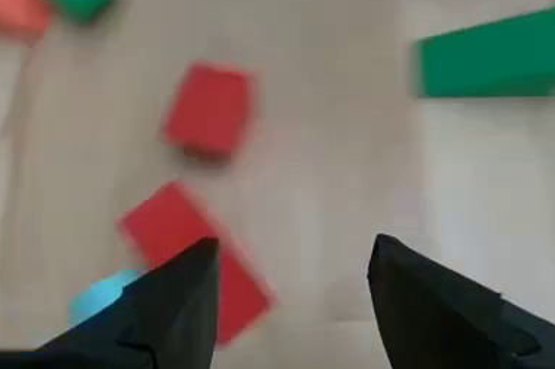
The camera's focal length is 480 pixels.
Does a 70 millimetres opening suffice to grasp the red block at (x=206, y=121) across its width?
Yes.
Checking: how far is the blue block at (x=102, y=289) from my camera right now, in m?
0.183 metres.
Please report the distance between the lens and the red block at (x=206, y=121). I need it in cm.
20.0 centimetres.
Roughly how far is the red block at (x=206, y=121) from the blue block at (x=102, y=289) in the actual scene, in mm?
79 millimetres.
